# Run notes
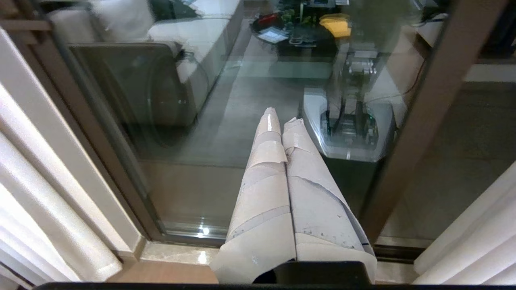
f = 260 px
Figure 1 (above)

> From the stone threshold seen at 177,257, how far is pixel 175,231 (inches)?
About 4.3 in apart.
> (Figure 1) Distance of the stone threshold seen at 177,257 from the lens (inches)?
It's about 44.3 in away.
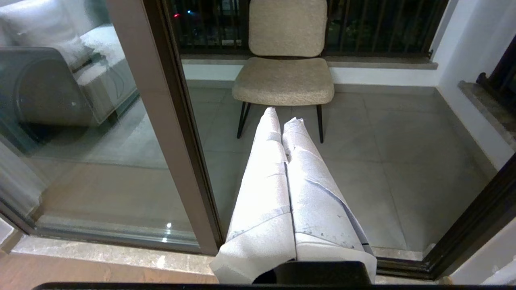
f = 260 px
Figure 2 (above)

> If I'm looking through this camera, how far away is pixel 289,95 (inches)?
Depth: 59.2 in.
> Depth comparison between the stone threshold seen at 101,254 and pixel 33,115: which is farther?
The stone threshold seen at 101,254 lies farther out.
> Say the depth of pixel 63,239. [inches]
Its depth is about 47.9 in.
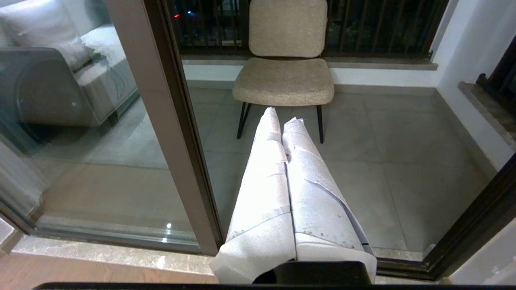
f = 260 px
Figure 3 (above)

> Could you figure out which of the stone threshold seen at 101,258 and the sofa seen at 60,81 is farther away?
Farther: the stone threshold
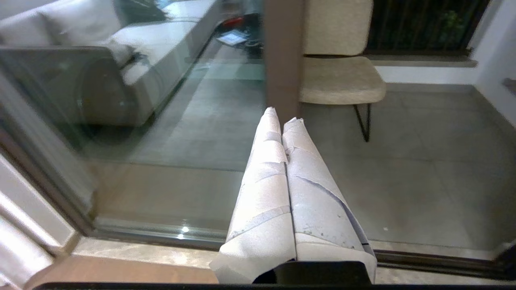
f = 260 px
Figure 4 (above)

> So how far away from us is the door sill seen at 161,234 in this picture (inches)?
Its depth is about 45.4 in.
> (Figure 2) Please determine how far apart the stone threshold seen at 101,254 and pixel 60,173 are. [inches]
About 17.8 in apart.
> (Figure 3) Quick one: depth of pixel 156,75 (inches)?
I'd say 21.8 in.
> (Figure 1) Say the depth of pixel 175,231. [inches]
Approximately 44.8 in.
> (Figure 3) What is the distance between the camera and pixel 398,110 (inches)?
Close to 75.2 in.
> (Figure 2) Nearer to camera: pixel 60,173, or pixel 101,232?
Looks like pixel 60,173.
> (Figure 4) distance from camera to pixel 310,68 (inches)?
About 67.5 in.
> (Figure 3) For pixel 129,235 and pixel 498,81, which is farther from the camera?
Looks like pixel 498,81.
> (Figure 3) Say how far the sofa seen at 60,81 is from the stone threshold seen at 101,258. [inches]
Estimated: 34.0 in.
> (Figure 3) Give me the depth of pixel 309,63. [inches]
That's 69.5 in.
